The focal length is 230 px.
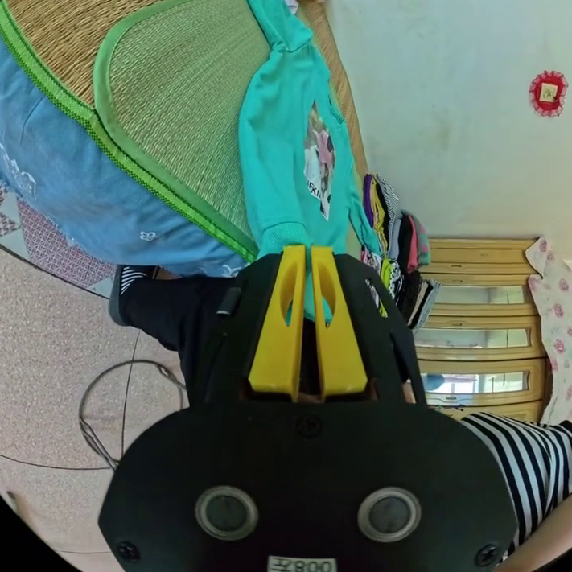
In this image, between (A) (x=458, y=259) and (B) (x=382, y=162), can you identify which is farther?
(A) (x=458, y=259)

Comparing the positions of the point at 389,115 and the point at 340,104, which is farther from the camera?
the point at 389,115

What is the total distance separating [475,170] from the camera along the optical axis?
4.304 ft

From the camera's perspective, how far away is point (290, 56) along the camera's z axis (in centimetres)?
43.5

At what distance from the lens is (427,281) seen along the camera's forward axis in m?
1.976

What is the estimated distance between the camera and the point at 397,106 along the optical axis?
1068 millimetres

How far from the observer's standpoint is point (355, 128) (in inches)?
48.14

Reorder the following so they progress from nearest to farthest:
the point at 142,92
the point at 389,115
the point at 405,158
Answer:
1. the point at 142,92
2. the point at 389,115
3. the point at 405,158

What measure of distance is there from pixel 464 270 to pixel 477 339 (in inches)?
31.98

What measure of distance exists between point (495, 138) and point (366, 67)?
1.102 m

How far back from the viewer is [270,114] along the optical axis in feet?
1.328

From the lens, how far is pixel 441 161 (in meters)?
1.371

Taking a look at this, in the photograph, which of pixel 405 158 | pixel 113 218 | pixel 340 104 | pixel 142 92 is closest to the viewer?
pixel 142 92

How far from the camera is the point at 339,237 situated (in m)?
0.914

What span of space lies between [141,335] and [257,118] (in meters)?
1.044

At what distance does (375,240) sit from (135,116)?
1512mm

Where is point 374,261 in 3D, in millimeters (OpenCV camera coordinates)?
(598, -155, 1447)

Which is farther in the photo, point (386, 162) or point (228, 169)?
point (386, 162)

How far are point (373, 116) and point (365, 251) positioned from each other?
981 millimetres

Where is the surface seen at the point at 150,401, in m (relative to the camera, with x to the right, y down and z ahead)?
(-0.729, 0.626, 1.024)

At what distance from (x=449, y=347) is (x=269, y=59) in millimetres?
2790

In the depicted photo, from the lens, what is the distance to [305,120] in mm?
569

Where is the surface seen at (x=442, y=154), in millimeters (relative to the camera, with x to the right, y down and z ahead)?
(1234, -1010, 1309)
